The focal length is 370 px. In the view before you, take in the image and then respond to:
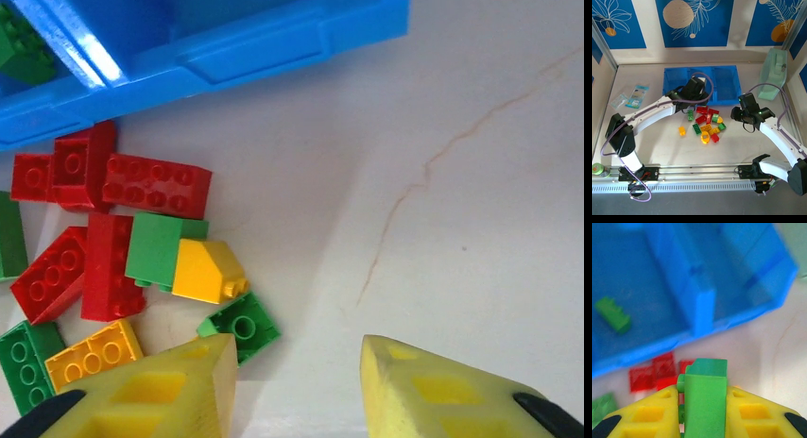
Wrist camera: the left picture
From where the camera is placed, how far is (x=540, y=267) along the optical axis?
0.613ft

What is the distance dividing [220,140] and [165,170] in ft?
0.129

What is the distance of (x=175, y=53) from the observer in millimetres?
184

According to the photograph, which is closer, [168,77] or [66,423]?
[66,423]

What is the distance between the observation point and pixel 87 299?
219mm

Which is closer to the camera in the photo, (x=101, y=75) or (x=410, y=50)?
(x=101, y=75)

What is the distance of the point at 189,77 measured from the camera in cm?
19.6

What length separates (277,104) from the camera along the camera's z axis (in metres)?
0.228

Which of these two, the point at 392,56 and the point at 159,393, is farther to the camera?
the point at 392,56

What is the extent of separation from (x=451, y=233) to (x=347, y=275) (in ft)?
0.200

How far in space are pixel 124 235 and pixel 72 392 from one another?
0.171 meters

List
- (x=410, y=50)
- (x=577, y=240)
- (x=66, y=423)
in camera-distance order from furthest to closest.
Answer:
(x=410, y=50)
(x=577, y=240)
(x=66, y=423)

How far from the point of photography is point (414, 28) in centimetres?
20.9

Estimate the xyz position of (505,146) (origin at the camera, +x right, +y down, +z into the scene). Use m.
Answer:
(0.112, -0.038, 0.194)

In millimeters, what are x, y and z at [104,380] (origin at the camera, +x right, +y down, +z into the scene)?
(-35, 30, 68)

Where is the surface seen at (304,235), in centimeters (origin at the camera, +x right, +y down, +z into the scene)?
(0.7, 1.0, 22.0)

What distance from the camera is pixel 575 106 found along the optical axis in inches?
7.34

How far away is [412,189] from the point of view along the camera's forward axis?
20.5 centimetres

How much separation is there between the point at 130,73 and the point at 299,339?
172 mm

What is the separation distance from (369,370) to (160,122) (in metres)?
0.218

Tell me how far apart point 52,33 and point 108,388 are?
0.566 feet

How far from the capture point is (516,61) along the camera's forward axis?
0.195m

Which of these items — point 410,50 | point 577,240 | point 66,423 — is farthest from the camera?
point 410,50
